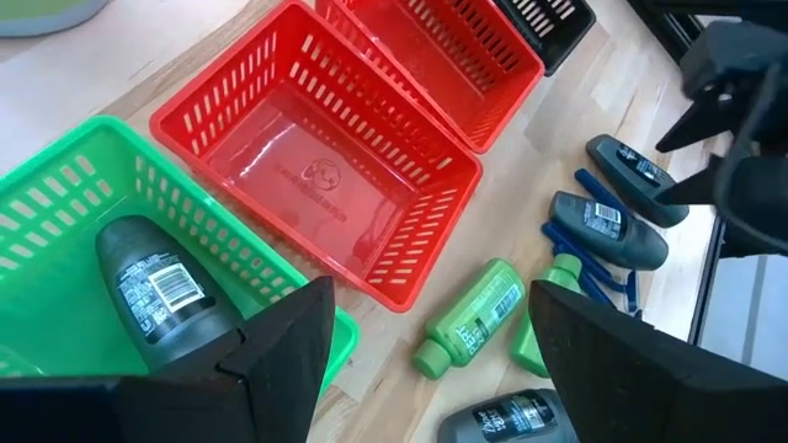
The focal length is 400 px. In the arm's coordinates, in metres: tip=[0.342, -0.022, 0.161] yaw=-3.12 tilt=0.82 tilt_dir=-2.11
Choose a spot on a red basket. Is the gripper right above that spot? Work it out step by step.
Red basket: at (319, 185)
Going straight down, the gripper lands at: (289, 326)
Gap right in the image ~ 0.010 m
Gap up in the image ~ 0.090 m
Image right, in the arm's axes = (cos(yaw), sin(yaw)) = (cos(-3.12), sin(-3.12)) = (-1.000, -0.022)
Image up, in the arm's axes = (-sin(yaw), cos(yaw)) = (0.022, -1.000)
Move = gap right * image right + gap up * image up = 0.010 * (-1.000, -0.022) + 0.090 * (0.022, -1.000) = (-0.008, -0.090) m
New position = tip + move = (0.342, -0.022) + (-0.008, -0.090) = (0.334, -0.112) m
Length of the move = sqrt((-0.008)**2 + (-0.090)**2) = 0.090 m
Lined up (within 0.02 m)? 0.090 >= 0.02, so no
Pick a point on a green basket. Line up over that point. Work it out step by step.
Green basket: at (74, 185)
Going straight down, the gripper lands at: (289, 326)
Gap right in the image ~ -0.109 m
Gap up in the image ~ 0.054 m
Image right, in the arm's axes = (cos(yaw), sin(yaw)) = (cos(-3.12), sin(-3.12)) = (-1.000, -0.022)
Image up, in the arm's axes = (-sin(yaw), cos(yaw)) = (0.022, -1.000)
Move = gap right * image right + gap up * image up = -0.109 * (-1.000, -0.022) + 0.054 * (0.022, -1.000) = (0.110, -0.052) m
New position = tip + move = (0.342, -0.022) + (0.110, -0.052) = (0.452, -0.074) m
Length of the move = sqrt(0.110**2 + (-0.052)**2) = 0.122 m
Lined up before the move (within 0.02 m)? 0.122 >= 0.02, so no
